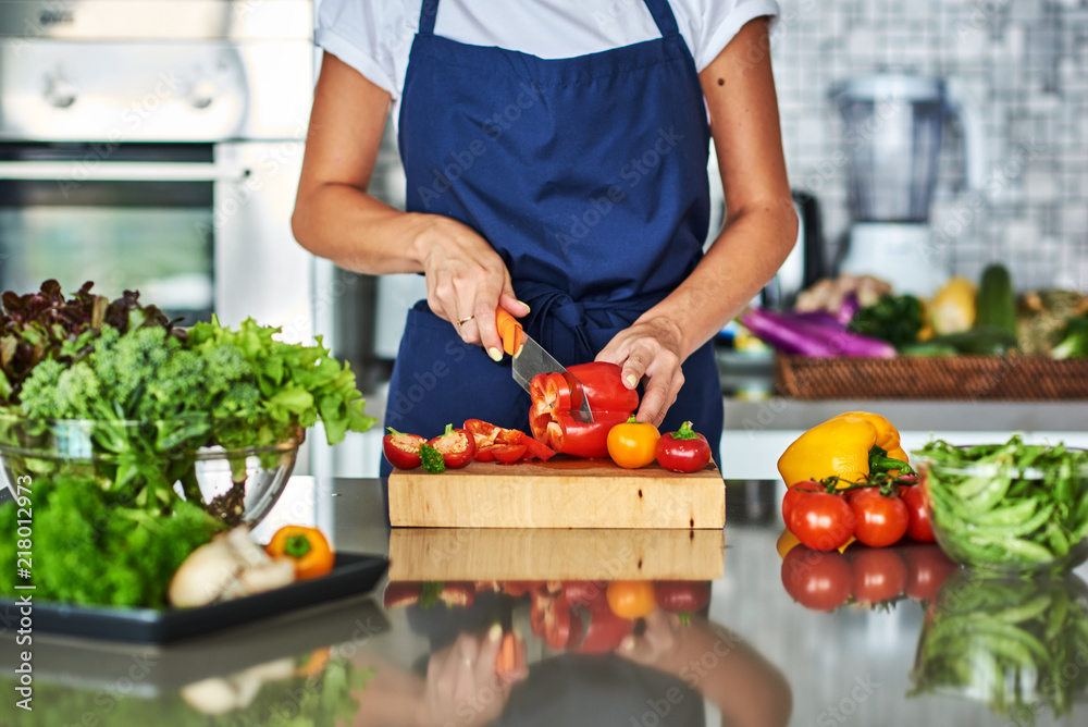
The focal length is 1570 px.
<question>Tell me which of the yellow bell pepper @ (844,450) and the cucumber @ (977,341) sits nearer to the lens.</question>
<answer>yellow bell pepper</answer>
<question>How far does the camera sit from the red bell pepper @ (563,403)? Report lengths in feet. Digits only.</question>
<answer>4.7</answer>
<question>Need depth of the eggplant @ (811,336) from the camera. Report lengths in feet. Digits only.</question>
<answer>7.4</answer>
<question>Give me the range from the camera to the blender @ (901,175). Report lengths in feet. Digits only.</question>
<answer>8.1</answer>
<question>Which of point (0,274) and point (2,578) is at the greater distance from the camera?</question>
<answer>point (0,274)</answer>
